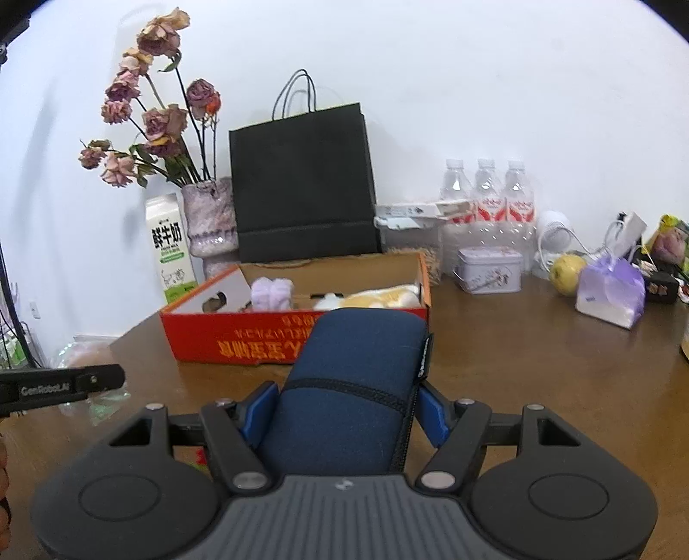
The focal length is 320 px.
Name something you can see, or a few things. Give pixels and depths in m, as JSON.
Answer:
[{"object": "navy pouch", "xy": [353, 387], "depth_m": 0.120}]

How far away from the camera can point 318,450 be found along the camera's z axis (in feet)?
0.336

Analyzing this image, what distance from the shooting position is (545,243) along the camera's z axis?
0.512 metres

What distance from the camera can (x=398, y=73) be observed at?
49.7 cm

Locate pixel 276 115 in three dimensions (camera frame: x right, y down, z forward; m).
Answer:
(-0.146, -0.406, 0.568)

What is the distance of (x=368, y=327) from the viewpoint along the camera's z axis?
0.146 metres

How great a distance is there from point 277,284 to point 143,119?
0.392 metres

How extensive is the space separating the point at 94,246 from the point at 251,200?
679mm

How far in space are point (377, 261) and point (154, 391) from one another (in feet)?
1.252

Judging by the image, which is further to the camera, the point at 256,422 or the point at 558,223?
the point at 558,223

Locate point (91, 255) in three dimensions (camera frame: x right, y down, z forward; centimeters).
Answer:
(-83.7, -18.1, 79.3)

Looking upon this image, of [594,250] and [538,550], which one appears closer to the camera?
[538,550]

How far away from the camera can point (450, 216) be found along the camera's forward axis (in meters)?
0.460

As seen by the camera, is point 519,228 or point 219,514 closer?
point 219,514

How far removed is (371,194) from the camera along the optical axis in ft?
1.666

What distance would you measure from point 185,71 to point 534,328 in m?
0.894

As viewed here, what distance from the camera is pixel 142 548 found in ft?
0.105

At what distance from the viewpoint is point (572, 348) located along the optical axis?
1.019ft
